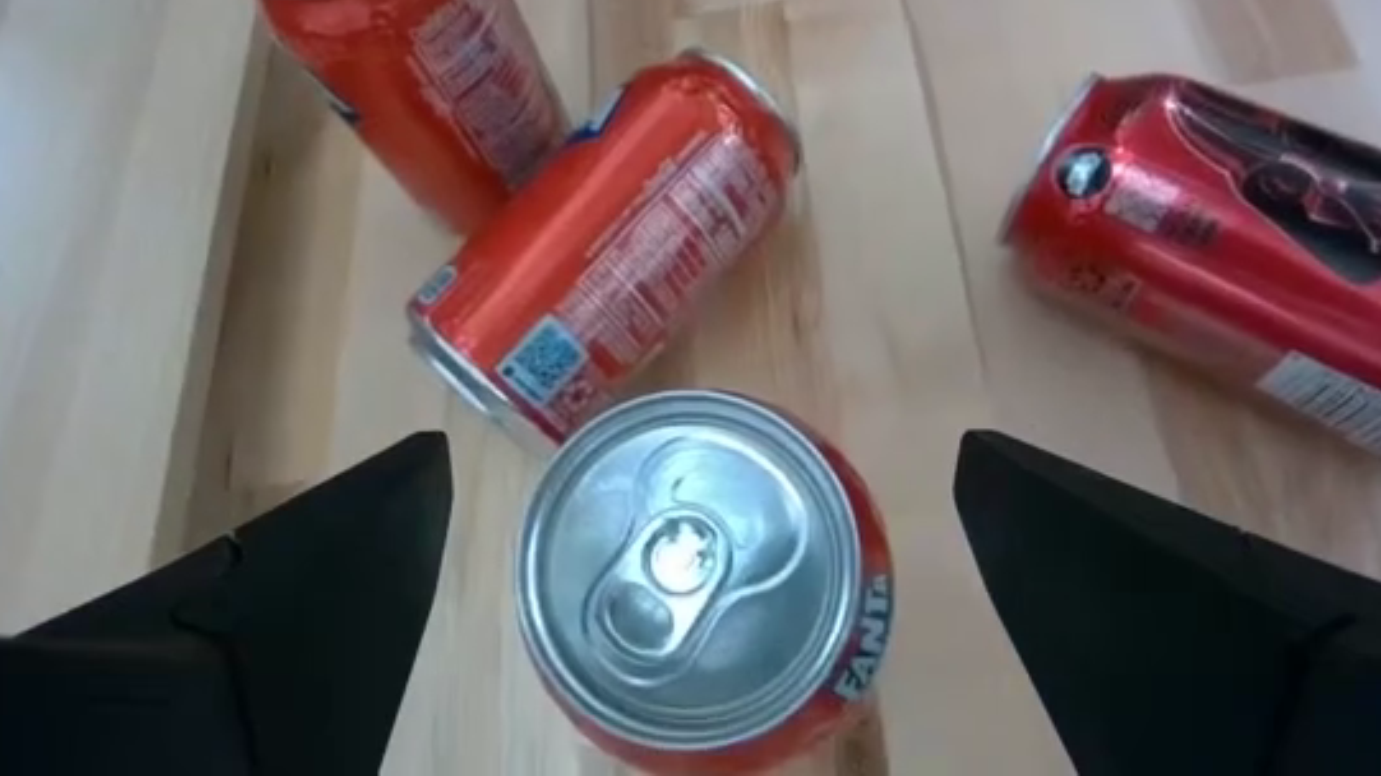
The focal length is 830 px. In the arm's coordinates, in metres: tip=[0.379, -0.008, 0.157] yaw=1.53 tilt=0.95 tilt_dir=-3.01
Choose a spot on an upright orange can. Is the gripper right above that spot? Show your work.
Upright orange can: pixel (695, 585)
Going straight down, the gripper lands at: (732, 539)
Gap right in the image ≈ -0.006 m
Gap up in the image ≈ -0.006 m
Image right, in the arm's axes = (cos(yaw), sin(yaw)) = (cos(1.53), sin(1.53)) = (0.041, 0.999)
Image up, in the arm's axes = (-sin(yaw), cos(yaw)) = (-0.999, 0.041)
Move = gap right * image right + gap up * image up = -0.006 * (0.041, 0.999) + (-0.006) * (-0.999, 0.041) = (0.006, -0.006) m
New position = tip + move = (0.379, -0.008) + (0.006, -0.006) = (0.385, -0.014) m
Length of the move = sqrt(0.006^2 + (-0.006)^2) = 0.008 m
Lined up (within 0.02 m)? 0.008 < 0.02, so yes
